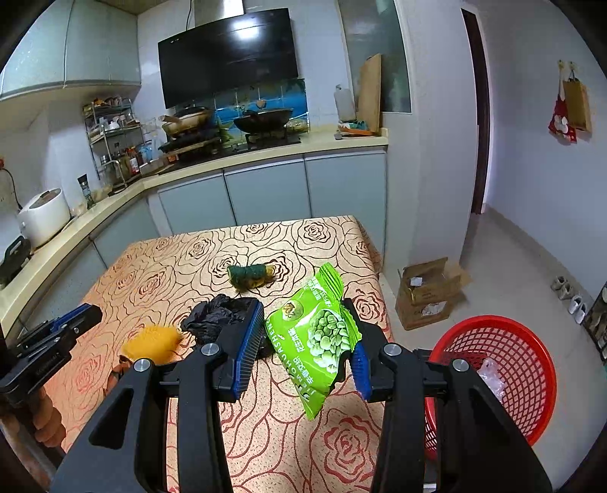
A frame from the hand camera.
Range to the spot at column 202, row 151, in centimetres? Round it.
105 centimetres
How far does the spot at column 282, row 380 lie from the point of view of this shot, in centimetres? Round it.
22 centimetres
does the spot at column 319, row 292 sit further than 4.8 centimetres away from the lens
yes
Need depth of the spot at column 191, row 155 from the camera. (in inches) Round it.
42 inches
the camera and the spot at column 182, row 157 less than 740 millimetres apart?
no
